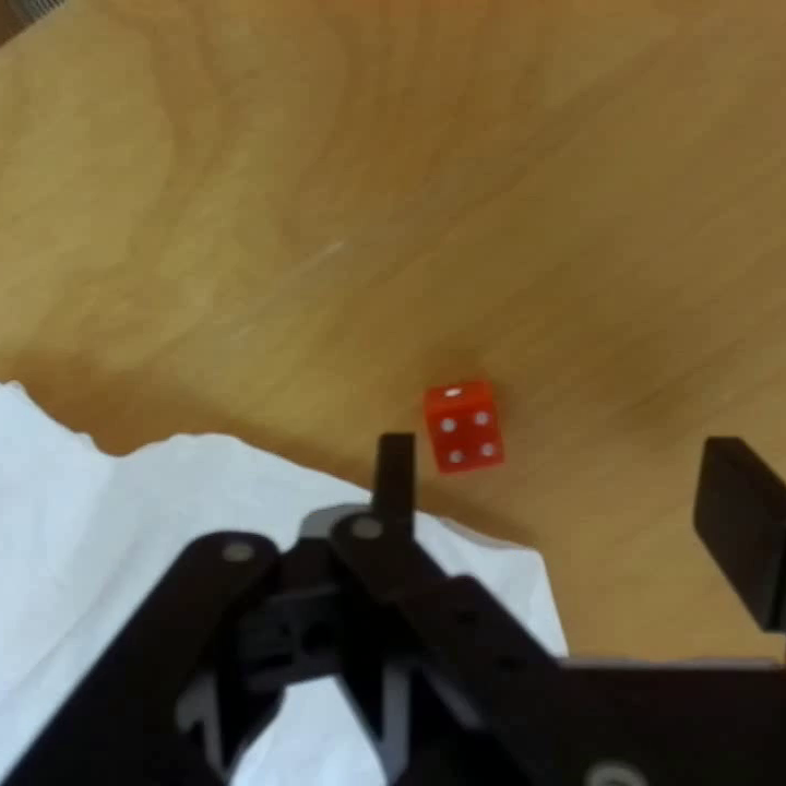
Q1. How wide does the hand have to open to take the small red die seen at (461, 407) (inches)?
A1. 0.6 in

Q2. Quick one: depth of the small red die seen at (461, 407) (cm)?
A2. 16.8 cm

